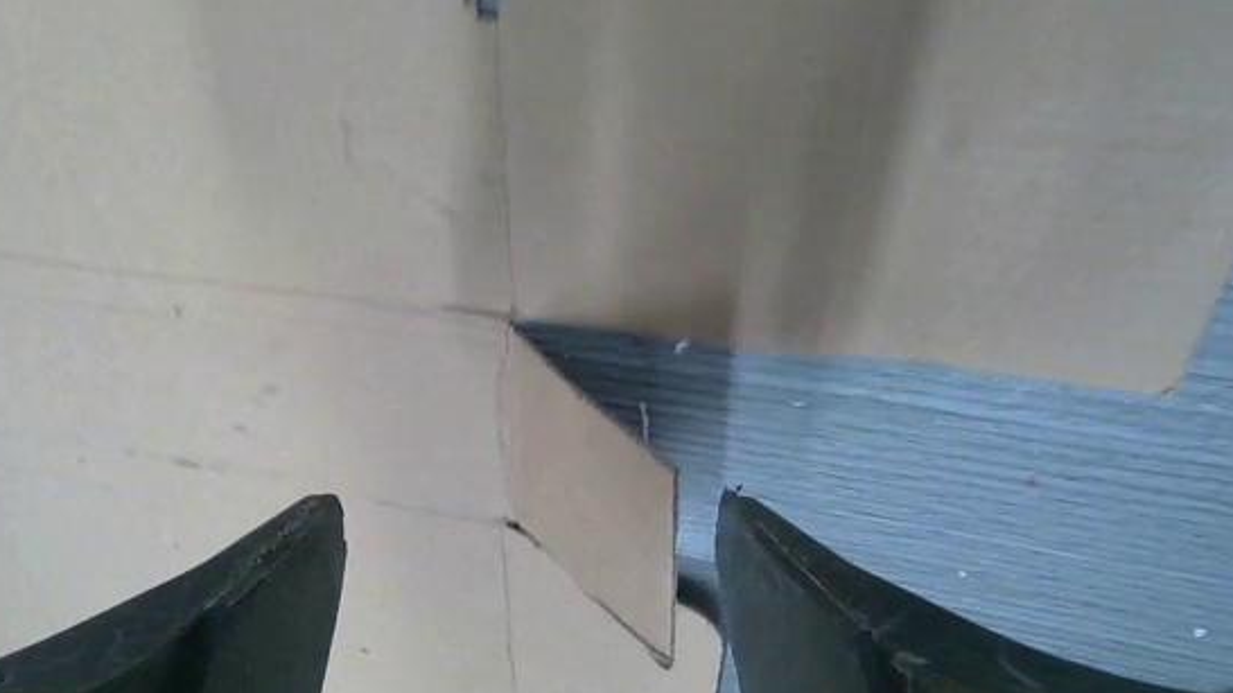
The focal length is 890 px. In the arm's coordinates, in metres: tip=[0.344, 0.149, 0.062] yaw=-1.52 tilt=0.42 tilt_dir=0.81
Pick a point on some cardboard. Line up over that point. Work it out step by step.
Cardboard: pixel (875, 102)
Going straight down, the gripper lands at: (593, 362)
Offset right in the image ≈ 0.046 m
Offset up in the image ≈ 0.059 m
Image right, in the arm's axes = (cos(yaw), sin(yaw)) = (cos(-1.52), sin(-1.52)) = (0.051, -0.999)
Image up, in the arm's axes = (-sin(yaw), cos(yaw)) = (0.999, 0.051)
Move = offset right × image right + offset up × image up = 0.046 × (0.051, -0.999) + 0.059 × (0.999, 0.051) = (0.061, -0.043) m
Goal = tip + move = (0.344, 0.149) + (0.061, -0.043) = (0.405, 0.106) m
Distance to move = √(0.061² + (-0.043)²) = 0.075 m
Already lined up (within 0.02 m)? 0.075 ≥ 0.02, so no
